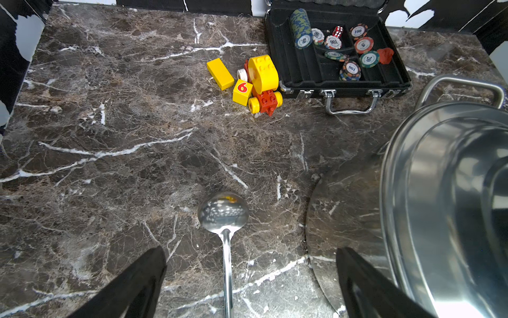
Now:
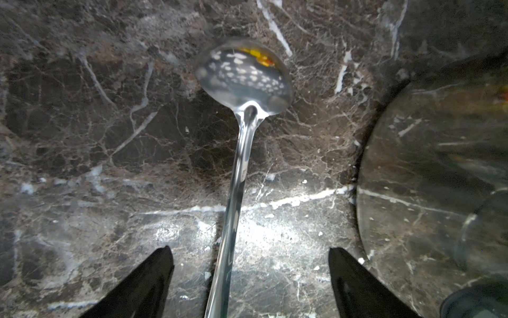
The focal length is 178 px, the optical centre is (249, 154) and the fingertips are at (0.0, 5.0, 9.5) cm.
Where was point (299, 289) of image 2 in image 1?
out of view
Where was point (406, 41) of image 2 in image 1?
[310, 159]
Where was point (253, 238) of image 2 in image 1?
[248, 312]
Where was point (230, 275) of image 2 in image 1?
out of view
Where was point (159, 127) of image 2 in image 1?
[182, 248]
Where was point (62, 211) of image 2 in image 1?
out of view
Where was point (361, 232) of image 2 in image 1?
[323, 290]
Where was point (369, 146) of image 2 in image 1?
[306, 225]
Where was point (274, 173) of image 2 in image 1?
[253, 259]
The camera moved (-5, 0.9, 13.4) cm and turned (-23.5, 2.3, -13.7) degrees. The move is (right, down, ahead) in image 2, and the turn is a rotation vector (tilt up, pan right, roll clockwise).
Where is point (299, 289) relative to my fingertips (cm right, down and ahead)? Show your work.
Match in image 1: out of view, so can't triangulate
Depth ~ 17.8 cm
Right of the camera ~ 5.0 cm
Down from the camera ~ 12.6 cm
Offset = (right, down, depth) - fingertips = (5.0, 12.6, 17.8) - (0.0, 5.0, 9.5) = (5.0, 7.6, 8.3) cm
If I closed now, would that point be between the fingertips? no
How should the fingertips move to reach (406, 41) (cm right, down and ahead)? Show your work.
Match in image 1: (310, 159)
Lens distortion: small
Without the rotation = (310, 159) rotated by (23.5, -2.3, 13.7) degrees = (311, 99)
Parallax in x = 311 - 406 = -95 px
Pixels from centre = 311 - 249 = 62 px
Depth = (focal length * move right - pixels from centre * move ahead) / parallax = (178 * (-5) - 62 * 13.4) / (-95) = (-890 - 830.8) / (-95) = -1720.8 / (-95) = 18.1 cm
Right of the camera ~ 16.0 cm
Down from the camera ~ -10.7 cm
Offset = (right, down, depth) - fingertips = (16.0, -10.7, 18.1) - (0.0, 5.0, 9.5) = (16.0, -15.7, 8.6) cm
If I closed now, would that point be between the fingertips? no
